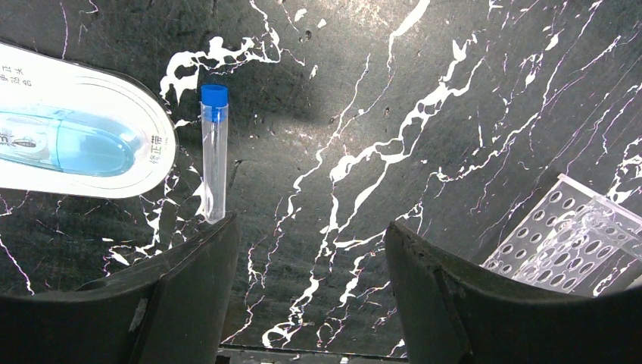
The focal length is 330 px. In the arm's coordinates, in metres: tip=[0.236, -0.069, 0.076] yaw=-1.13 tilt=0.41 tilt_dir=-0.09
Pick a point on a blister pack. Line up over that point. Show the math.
Blister pack: at (68, 144)
Going straight down, the gripper lands at: (289, 164)
Error right in the image ~ -0.105 m
Error up in the image ~ 0.032 m
Image right, in the arm's axes = (cos(yaw), sin(yaw)) = (cos(-1.13), sin(-1.13)) = (0.427, -0.904)
Image up, in the arm's axes = (-sin(yaw), cos(yaw)) = (0.904, 0.427)
Move = error right * image right + error up * image up = -0.105 * (0.427, -0.904) + 0.032 * (0.904, 0.427) = (-0.016, 0.109) m
New position = tip + move = (0.236, -0.069) + (-0.016, 0.109) = (0.220, 0.040) m
Length of the move = sqrt((-0.016)**2 + 0.109**2) = 0.110 m
Lined up before the move (within 0.02 m)? 0.110 >= 0.02, so no
